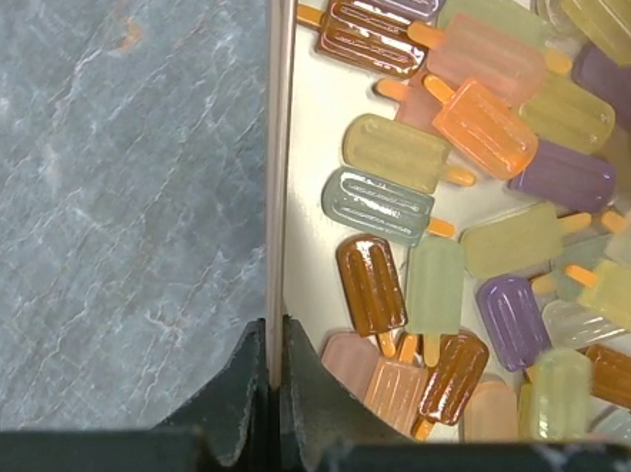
The picture puts the candies @ (490, 133) at a depth of 147 millimeters.
Looking through the camera, pixel (47, 64) is about 280 millimeters away.
The distance between the lens and the pale gold tin @ (311, 204) is 152 millimeters.
A straight line from the pale gold tin @ (311, 204) to the candies @ (490, 133) would be 49 millimeters long.
In camera coordinates, pixel (601, 303) has a depth of 160 millimeters.
The z-distance from the camera to pixel (376, 144) is 148 millimeters.
Measured from the camera, pixel (336, 44) is 142 millimeters away.
